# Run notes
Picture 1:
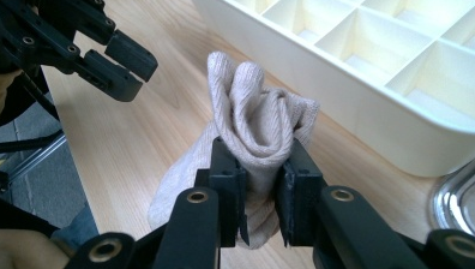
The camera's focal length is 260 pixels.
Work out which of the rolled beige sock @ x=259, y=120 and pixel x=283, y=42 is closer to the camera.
rolled beige sock @ x=259, y=120

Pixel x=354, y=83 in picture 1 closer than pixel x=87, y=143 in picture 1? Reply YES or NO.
YES

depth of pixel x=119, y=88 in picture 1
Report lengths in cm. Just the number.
19.0

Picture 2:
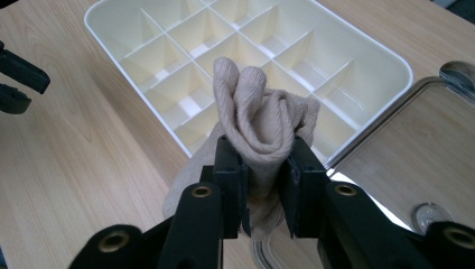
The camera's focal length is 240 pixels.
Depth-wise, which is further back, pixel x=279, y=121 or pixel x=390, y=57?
pixel x=390, y=57

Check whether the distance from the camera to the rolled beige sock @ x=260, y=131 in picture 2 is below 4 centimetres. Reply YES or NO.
NO

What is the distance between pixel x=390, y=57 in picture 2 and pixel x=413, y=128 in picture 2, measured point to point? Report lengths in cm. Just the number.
10.0

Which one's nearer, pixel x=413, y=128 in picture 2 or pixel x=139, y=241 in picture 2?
pixel x=139, y=241 in picture 2

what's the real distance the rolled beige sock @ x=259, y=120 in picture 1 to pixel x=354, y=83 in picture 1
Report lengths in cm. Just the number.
7.6

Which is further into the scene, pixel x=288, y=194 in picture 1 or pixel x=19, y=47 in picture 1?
pixel x=19, y=47 in picture 1

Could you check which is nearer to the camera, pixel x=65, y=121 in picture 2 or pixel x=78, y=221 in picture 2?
pixel x=78, y=221 in picture 2

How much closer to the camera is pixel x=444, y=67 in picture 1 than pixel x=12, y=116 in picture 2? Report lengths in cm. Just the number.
14.5

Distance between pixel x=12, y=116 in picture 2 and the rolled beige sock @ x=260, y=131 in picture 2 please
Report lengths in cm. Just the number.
37.6

